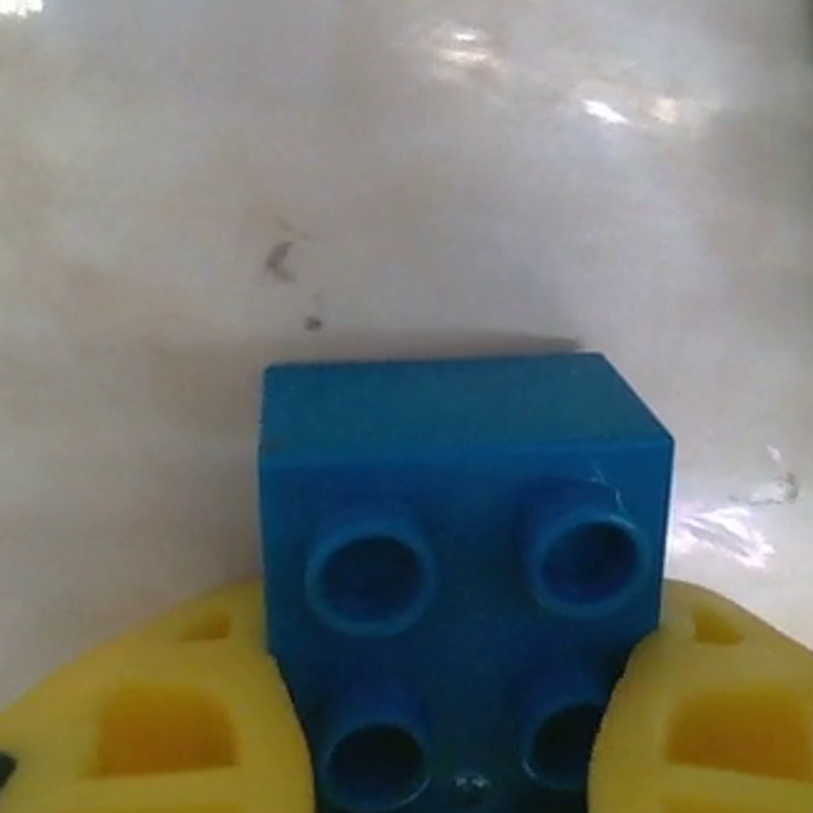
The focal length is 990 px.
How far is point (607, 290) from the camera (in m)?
0.094
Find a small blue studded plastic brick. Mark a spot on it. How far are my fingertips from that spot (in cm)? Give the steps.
Where the fingertips would meet: at (448, 650), depth ~ 9.4 cm
Small blue studded plastic brick: at (465, 509), depth ~ 7.4 cm
Ahead = object depth - fingertip depth = 7.4 - 9.4 = -2.0 cm
Right of the fingertips ~ 0.1 cm
Down from the fingertips ~ -1.8 cm
Total distance = sqrt(ahead**2 + right**2 + down**2) = sqrt((-2.0)**2 + 0.1**2 + (-1.8)**2) = 2.7 cm
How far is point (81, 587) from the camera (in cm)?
9.1
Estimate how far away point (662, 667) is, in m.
0.075
